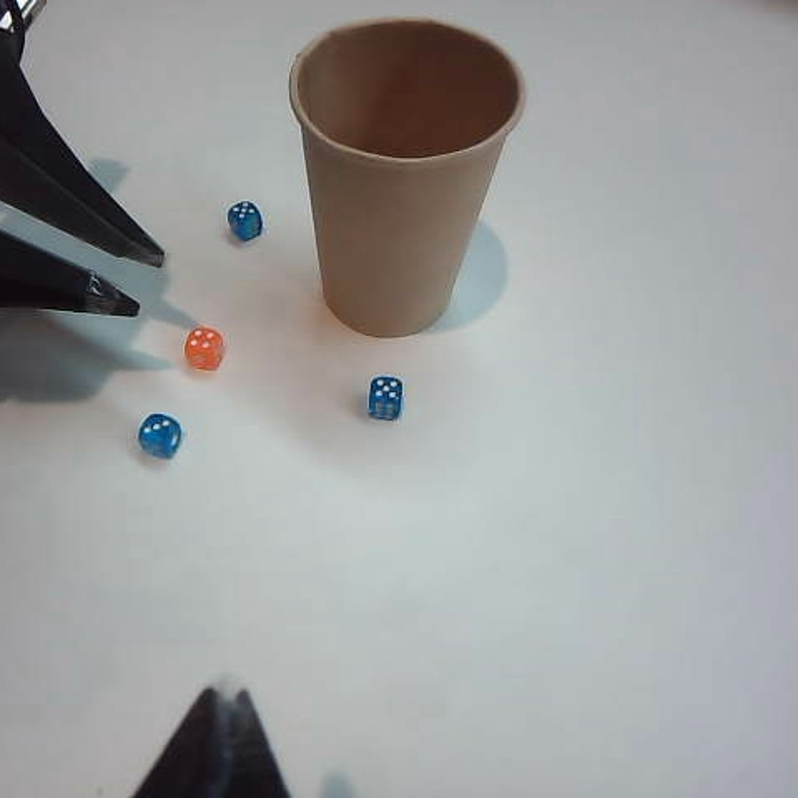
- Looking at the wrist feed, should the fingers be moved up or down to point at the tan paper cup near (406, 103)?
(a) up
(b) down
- (a)
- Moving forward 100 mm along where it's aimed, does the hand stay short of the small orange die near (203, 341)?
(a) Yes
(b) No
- (a)
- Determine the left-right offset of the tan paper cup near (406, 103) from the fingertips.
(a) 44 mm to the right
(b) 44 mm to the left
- (a)
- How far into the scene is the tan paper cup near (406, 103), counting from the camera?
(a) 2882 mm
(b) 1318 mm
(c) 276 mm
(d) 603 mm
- (c)
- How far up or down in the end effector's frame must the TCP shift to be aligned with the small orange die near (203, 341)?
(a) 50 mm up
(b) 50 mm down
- (b)
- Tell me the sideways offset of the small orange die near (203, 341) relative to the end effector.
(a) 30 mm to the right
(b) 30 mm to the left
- (b)
